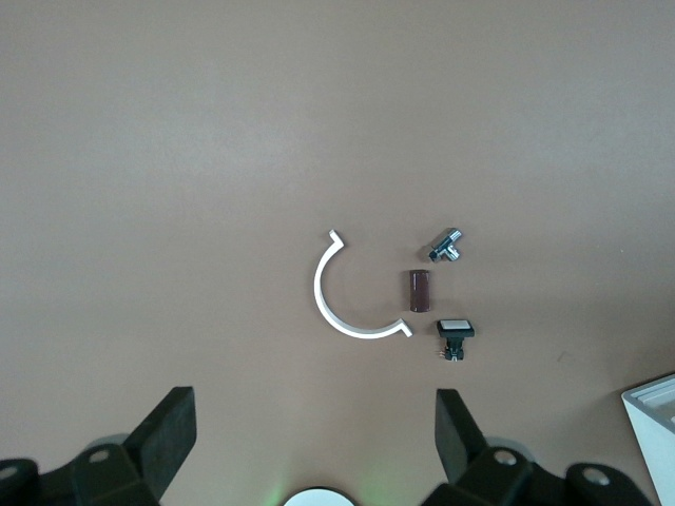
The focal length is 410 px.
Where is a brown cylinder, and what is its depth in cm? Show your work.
Pixel: (420, 305)
Endpoints: (419, 270), (420, 311)
Size in pixels = √((420 − 419)² + (311 − 270)²) = 41 px
True size ≈ 6.2 cm
Depth = focal length × true size ÷ size in pixels = 410 × 6.2 ÷ 41 = 62.0 cm
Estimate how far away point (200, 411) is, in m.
0.688
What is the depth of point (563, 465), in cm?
67.1
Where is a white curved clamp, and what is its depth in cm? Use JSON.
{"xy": [399, 326], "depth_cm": 62.3}
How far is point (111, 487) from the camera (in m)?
0.094
